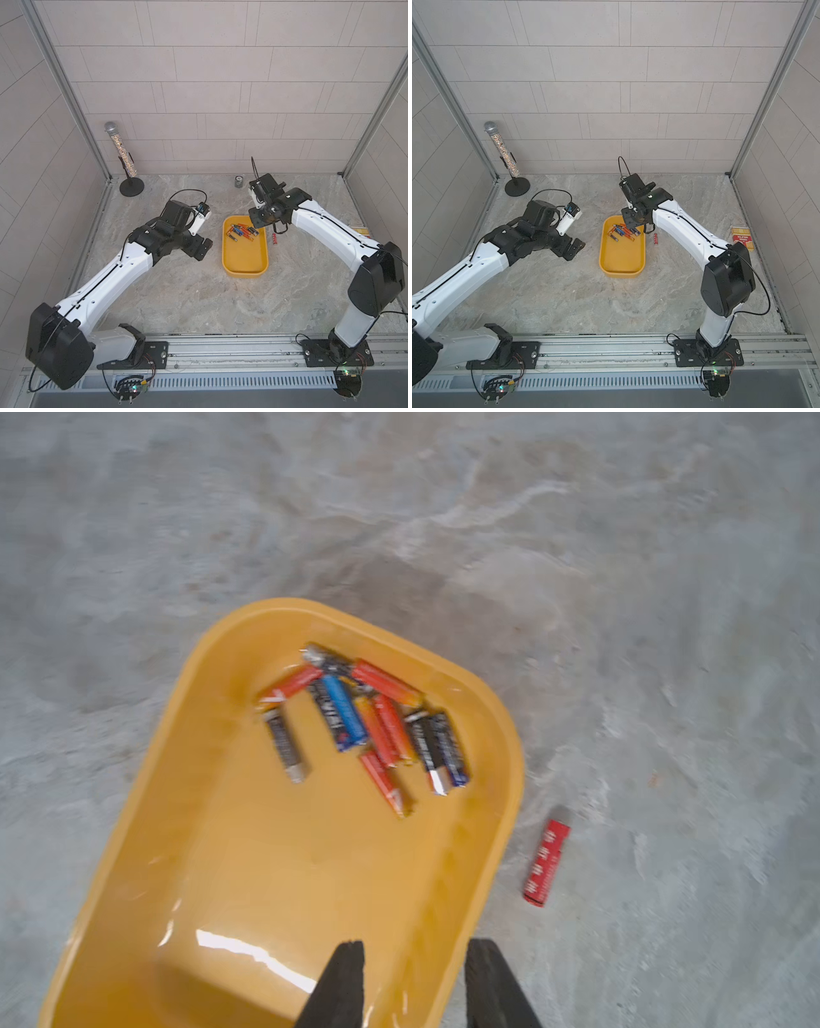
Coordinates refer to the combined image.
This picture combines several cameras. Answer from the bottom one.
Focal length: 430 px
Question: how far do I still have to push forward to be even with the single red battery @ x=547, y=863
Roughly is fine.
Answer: approximately 13cm

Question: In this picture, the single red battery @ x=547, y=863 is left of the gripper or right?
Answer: right

